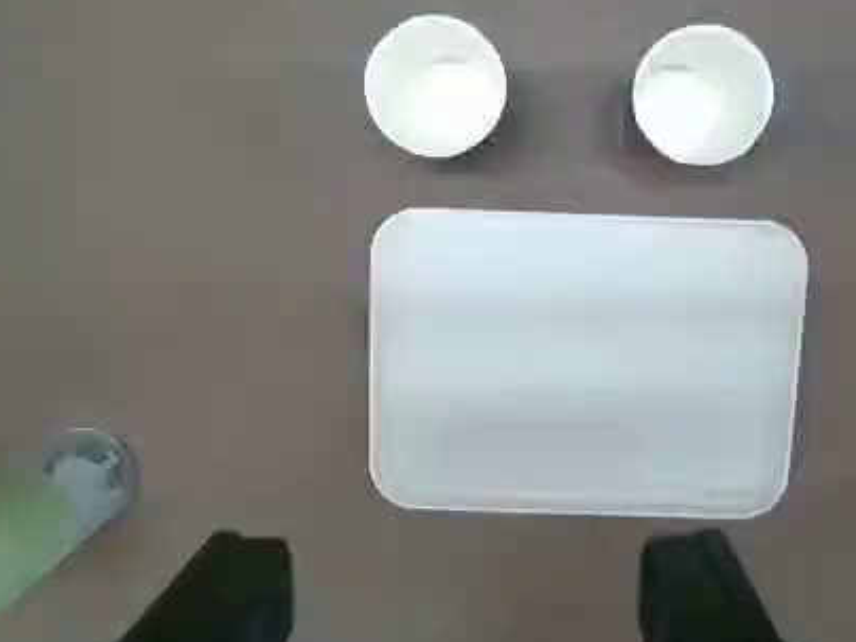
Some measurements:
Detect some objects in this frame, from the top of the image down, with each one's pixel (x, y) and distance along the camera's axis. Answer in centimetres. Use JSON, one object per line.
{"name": "white cup", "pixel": [435, 85], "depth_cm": 53.8}
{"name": "white cup", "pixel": [702, 94], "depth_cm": 55.3}
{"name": "white plastic container", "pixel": [522, 361], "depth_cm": 58.5}

